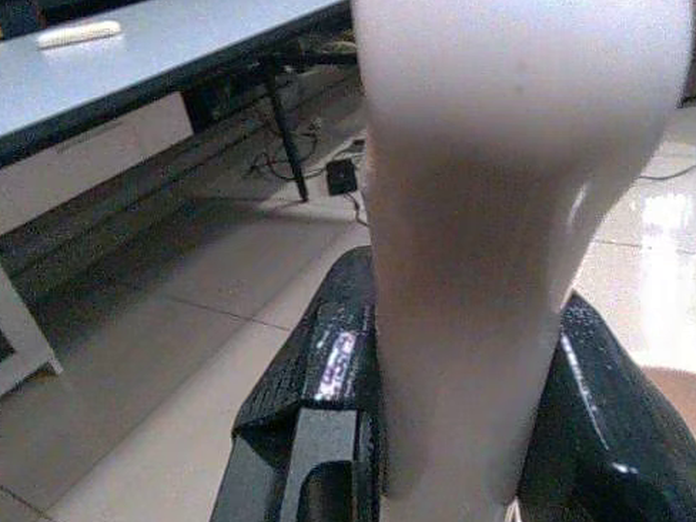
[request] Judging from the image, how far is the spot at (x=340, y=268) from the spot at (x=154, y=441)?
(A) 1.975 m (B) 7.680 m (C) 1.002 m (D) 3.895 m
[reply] C
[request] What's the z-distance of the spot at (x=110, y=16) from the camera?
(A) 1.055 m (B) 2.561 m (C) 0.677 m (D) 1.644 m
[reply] A
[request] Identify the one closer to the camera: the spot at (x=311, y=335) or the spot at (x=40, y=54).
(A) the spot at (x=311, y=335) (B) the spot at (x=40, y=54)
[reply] A
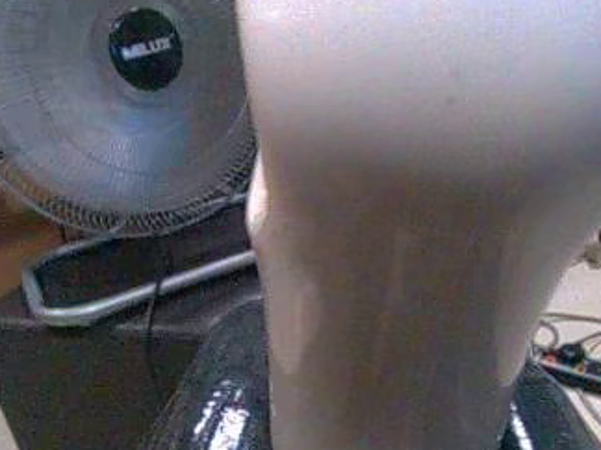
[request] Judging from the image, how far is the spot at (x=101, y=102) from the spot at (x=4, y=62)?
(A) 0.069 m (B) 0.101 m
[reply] B
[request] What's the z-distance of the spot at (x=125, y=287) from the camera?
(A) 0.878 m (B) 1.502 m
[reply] A
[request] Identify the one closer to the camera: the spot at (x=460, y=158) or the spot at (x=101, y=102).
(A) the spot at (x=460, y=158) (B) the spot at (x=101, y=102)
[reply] A
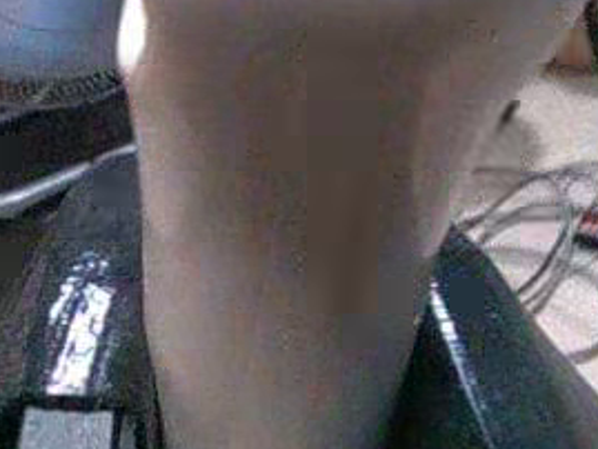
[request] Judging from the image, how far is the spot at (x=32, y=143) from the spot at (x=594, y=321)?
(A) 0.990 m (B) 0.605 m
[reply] B
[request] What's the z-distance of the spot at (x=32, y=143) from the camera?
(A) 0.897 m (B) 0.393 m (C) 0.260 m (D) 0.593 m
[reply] A
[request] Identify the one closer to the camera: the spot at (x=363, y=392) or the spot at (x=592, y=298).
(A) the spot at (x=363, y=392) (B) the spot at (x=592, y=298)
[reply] A
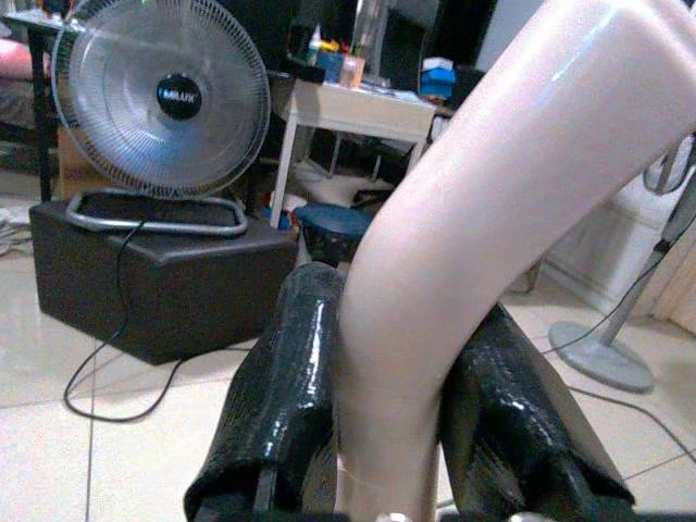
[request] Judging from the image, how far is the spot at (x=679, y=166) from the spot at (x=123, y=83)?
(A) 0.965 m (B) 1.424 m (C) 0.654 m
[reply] B
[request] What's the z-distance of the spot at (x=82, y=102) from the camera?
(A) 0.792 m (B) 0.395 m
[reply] A
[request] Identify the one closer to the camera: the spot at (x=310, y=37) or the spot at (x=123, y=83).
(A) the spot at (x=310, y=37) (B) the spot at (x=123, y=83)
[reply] B
